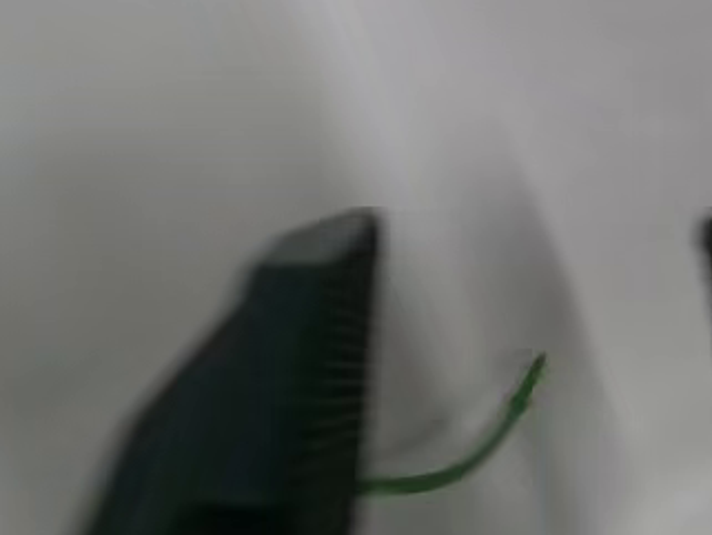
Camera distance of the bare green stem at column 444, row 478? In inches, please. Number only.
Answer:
5
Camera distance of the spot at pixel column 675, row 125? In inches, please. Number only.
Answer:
7
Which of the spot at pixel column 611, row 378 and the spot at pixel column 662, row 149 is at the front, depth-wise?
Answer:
spot at pixel column 611, row 378
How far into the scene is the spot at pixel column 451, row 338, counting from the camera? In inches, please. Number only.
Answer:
6
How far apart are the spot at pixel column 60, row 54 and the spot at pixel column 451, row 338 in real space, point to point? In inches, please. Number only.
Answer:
3
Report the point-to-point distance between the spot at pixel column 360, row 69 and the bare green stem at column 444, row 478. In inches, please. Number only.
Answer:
3
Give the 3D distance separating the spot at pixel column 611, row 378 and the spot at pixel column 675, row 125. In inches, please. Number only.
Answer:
3
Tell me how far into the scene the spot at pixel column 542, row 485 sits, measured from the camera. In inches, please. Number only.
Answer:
6
